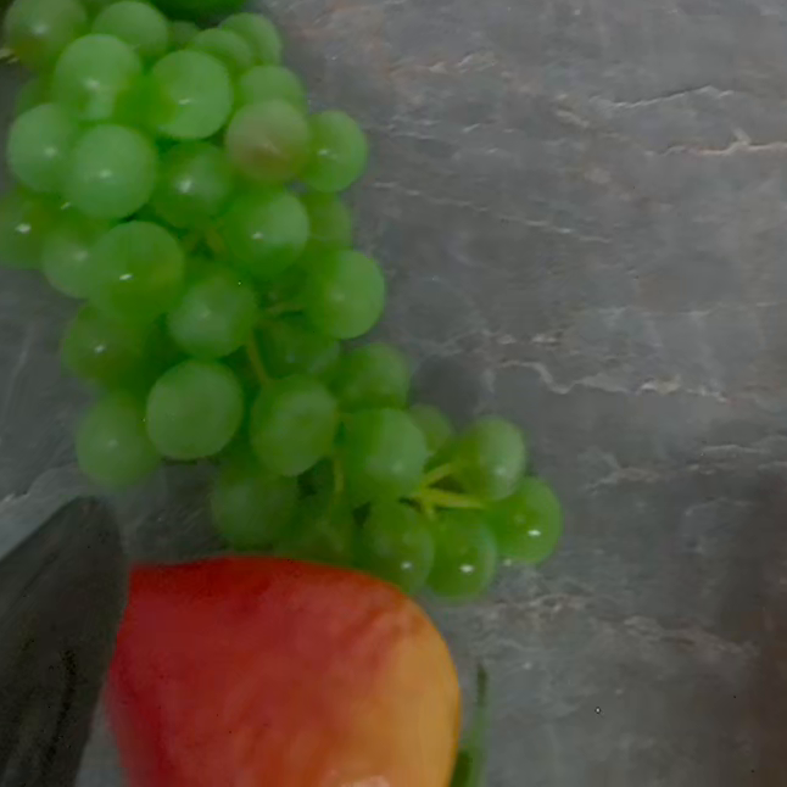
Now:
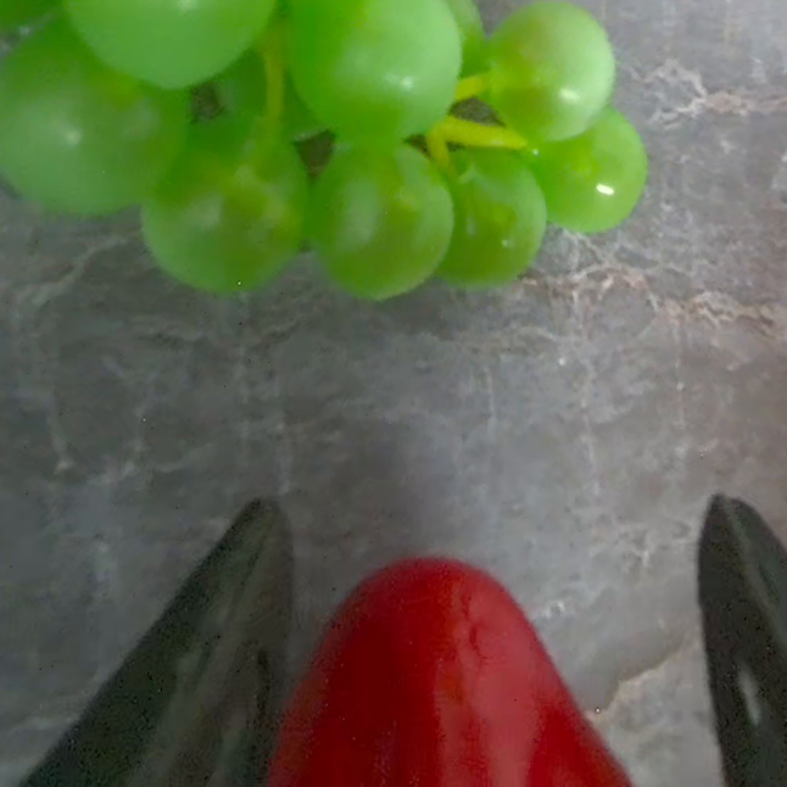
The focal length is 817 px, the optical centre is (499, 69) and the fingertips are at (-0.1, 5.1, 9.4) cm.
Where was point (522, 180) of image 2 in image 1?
[481, 529]
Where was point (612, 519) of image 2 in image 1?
out of view
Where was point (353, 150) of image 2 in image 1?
[378, 510]
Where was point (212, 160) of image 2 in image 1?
[309, 516]
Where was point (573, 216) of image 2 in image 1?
[515, 552]
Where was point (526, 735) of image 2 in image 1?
out of view
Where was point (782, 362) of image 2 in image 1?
[704, 676]
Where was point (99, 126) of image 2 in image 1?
[259, 499]
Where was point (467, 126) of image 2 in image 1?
[445, 494]
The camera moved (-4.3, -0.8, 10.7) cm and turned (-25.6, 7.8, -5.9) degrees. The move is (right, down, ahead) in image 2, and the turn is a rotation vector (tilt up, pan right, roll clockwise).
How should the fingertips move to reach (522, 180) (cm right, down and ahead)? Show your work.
Match in image 1: (481, 529)
Lens distortion: small
With the camera's turn undone = (481, 529) rotated by (25.6, -7.8, 5.9) degrees = (352, 117)
Parallax in x = 352 − 522 = -170 px
Pixels from centre = 352 − 499 = -147 px
Depth = (focal length × move right − pixels from centre × move ahead) / parallax = (817 × (-4.3) − (-147) × 10.7) / (-170) = (-3513.1 − (-1572.9)) / (-170) = -1940.2 / (-170) = 11.4 cm
Right of the camera = (x − centre x) × depth / focal length = (522 − 499) × 11.4 / 817 = 0.3 cm
Down from the camera = (y − centre y) × depth / focal length = (180 − 69) × 11.4 / 817 = 1.5 cm
Offset = (right, down, depth) − fingertips = (0.3, 1.5, 11.4) − (-0.1, 5.1, 9.4) = (0.4, -3.6, 2.0) cm
Between the fingers? no
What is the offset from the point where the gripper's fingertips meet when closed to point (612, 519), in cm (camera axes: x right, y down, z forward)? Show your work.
Match in image 1: out of view, so can't triangulate
Depth ≈ 13.3 cm
Right of the camera ≈ 1.8 cm
Down from the camera ≈ 6.9 cm
Offset = (right, down, depth) − fingertips = (1.8, 6.9, 13.3) − (-0.1, 5.1, 9.4) = (1.9, 1.8, 3.9) cm
Between the fingers? no
